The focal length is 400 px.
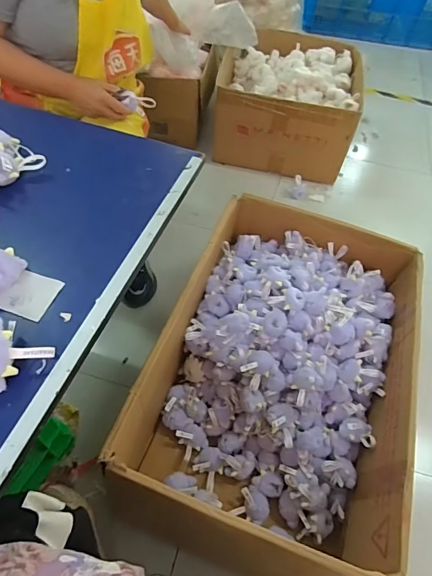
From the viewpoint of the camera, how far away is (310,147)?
1.361 metres

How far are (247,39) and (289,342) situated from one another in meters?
1.238

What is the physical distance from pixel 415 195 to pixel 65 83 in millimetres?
1244

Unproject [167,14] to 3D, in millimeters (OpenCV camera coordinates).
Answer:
(-147, -832, 1211)

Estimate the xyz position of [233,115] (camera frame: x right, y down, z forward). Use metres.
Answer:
(0.060, -0.586, 1.348)

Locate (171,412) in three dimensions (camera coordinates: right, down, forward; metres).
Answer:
(-0.100, 0.283, 0.904)

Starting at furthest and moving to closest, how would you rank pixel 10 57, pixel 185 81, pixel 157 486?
pixel 185 81 > pixel 10 57 > pixel 157 486

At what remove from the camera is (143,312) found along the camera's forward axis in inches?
43.13

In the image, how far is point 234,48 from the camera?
1525mm

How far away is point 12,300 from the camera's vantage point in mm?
477

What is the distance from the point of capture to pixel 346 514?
2.589 ft

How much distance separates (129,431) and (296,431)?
34.9 centimetres

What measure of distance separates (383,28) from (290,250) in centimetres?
176.1

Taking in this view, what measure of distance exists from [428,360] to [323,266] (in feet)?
1.377

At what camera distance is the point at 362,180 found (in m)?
2.514

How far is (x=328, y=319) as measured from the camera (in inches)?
34.54

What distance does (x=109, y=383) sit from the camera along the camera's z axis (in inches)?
39.70

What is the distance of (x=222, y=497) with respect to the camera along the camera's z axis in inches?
32.25

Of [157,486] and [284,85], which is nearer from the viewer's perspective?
[157,486]

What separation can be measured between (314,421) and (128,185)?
2.002 ft

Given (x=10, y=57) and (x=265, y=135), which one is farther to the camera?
(x=265, y=135)

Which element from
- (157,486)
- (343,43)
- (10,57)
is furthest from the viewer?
(343,43)

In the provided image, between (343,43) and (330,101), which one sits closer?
(330,101)
